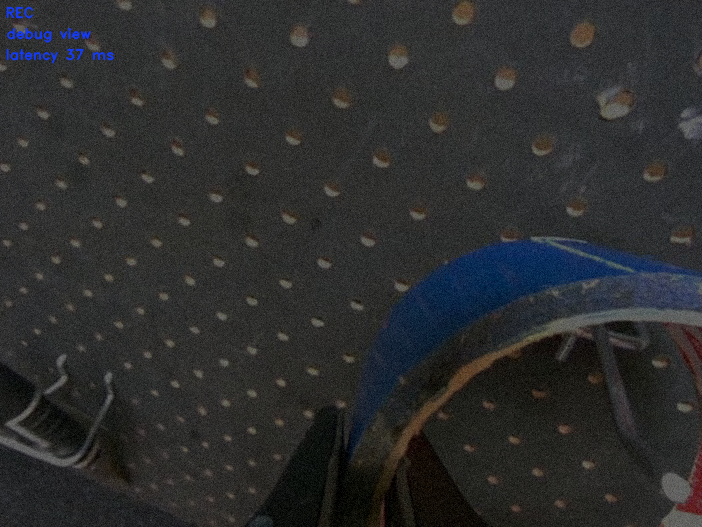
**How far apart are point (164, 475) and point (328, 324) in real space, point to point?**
Somewhere around 17.9 centimetres.

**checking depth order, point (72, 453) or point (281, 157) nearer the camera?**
Point (281, 157) sits closer.

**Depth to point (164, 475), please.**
Looks like 28.3 centimetres.

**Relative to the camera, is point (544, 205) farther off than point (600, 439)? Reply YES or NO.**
NO

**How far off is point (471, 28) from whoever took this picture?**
I'd estimate 11.2 centimetres.

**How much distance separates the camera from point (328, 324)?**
The camera is 17.7 centimetres from point (328, 324).

